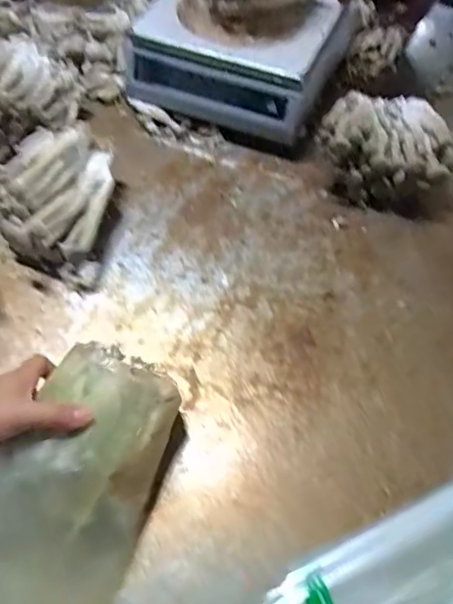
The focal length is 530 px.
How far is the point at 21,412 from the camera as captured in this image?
0.42 metres

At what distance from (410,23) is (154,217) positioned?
0.61 metres

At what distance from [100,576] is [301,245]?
0.42 meters

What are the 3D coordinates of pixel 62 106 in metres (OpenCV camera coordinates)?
(-0.229, -0.273, 0.736)

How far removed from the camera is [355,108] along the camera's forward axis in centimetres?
69.0

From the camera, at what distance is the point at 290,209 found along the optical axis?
2.296 feet

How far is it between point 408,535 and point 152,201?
0.50 meters

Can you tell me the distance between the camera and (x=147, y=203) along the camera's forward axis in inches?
28.30

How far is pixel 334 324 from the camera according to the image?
59.7cm

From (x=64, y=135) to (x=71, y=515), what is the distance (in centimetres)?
43.7

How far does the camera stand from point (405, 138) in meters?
0.68

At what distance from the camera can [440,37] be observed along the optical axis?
0.92 meters

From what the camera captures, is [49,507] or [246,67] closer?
[49,507]

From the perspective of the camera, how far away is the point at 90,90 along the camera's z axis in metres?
0.80

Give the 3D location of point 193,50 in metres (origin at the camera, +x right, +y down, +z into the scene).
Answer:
(-0.045, -0.339, 0.714)

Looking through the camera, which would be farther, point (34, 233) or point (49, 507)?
point (34, 233)

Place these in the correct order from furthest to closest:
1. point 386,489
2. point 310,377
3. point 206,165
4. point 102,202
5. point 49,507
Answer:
point 206,165 > point 102,202 > point 310,377 > point 386,489 > point 49,507

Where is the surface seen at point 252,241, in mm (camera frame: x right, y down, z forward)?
(33, -76, 670)

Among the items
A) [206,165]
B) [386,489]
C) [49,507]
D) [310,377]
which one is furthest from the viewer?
[206,165]

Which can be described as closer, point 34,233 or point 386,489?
point 386,489

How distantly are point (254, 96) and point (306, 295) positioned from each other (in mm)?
291

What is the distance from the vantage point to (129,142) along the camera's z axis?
2.531ft

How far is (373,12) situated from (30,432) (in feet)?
2.91
